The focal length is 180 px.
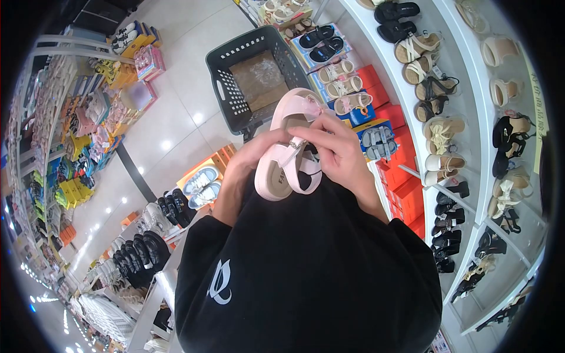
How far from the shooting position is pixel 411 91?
53.8 cm

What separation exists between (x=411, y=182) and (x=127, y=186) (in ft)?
8.24

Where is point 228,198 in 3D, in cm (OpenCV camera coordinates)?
(-9.4, 4.6, 34.2)

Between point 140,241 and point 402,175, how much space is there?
1.61m

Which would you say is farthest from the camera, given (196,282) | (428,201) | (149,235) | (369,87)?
(369,87)

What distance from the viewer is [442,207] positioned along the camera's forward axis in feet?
2.33

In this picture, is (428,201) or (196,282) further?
(428,201)

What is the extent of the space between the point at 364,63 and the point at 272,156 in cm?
124.8

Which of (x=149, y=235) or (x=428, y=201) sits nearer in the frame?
(x=149, y=235)

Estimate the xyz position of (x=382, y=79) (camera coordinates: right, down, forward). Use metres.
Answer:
(0.739, -0.668, 0.973)

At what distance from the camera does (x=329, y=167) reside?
24.5 centimetres

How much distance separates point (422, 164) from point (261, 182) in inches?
31.91

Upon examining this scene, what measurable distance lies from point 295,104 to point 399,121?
1.13 m

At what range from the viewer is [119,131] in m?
1.08

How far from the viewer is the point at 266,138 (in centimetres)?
27.4

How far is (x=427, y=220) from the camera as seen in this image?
2.552 feet

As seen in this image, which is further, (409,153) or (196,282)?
(409,153)

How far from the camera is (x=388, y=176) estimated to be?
115.1cm

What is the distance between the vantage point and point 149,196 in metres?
1.40

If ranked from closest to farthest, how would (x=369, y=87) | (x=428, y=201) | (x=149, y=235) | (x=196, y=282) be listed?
(x=196, y=282), (x=149, y=235), (x=428, y=201), (x=369, y=87)

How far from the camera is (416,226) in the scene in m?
1.11

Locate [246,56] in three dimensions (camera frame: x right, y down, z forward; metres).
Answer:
(-0.185, -0.726, 0.921)

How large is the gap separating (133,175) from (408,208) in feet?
7.75
